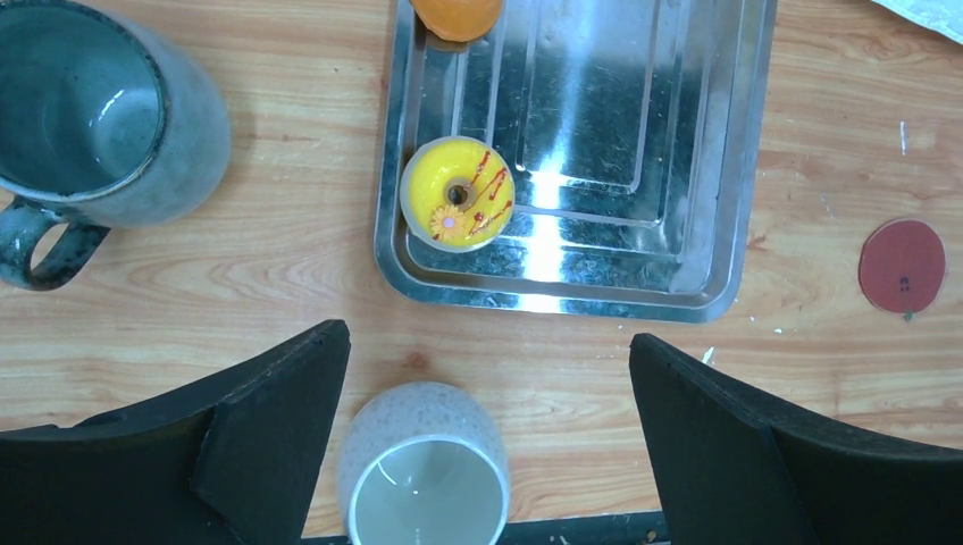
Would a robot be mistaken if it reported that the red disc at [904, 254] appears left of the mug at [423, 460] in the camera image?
yes
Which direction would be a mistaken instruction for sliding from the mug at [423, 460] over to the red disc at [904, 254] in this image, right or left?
left
